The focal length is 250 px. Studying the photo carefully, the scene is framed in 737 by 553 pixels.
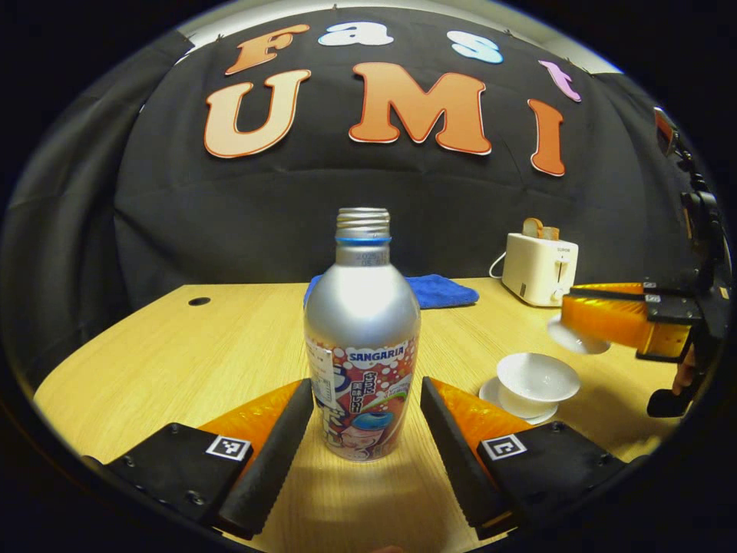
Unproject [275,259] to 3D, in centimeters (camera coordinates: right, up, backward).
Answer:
(-22.3, 4.8, -55.7)

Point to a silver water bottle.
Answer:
(361, 339)

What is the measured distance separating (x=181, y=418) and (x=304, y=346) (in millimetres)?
193

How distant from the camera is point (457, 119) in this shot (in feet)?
1.469

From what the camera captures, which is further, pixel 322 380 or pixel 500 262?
pixel 500 262

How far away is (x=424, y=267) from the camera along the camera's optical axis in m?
0.604

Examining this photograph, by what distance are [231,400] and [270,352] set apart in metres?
0.101

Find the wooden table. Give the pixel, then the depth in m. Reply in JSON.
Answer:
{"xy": [177, 361], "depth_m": 0.229}

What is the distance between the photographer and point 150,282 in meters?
0.513

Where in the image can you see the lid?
(576, 339)

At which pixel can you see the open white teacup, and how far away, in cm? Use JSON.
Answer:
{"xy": [537, 378], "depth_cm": 16.3}

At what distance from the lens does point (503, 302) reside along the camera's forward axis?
47.2cm

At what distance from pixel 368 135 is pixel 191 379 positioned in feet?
1.922

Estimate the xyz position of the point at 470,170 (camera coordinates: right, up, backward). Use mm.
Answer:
(250, 294, -511)

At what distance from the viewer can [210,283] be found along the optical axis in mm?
562

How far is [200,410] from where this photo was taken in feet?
0.525

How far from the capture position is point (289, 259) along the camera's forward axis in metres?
0.563

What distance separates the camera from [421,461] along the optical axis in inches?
5.14

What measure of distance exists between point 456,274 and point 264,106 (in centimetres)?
70.2

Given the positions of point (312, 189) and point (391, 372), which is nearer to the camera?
point (391, 372)
